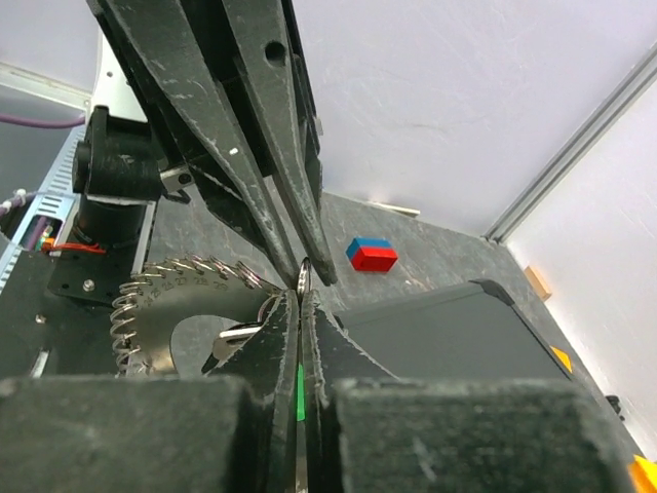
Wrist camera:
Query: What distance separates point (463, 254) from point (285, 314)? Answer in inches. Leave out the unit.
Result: 30.5
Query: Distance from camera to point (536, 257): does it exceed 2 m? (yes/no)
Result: no
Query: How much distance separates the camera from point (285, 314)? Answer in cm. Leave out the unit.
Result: 11.6
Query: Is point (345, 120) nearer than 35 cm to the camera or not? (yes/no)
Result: no
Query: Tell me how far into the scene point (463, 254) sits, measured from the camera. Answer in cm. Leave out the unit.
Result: 84.4
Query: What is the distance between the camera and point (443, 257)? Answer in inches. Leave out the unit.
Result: 31.5
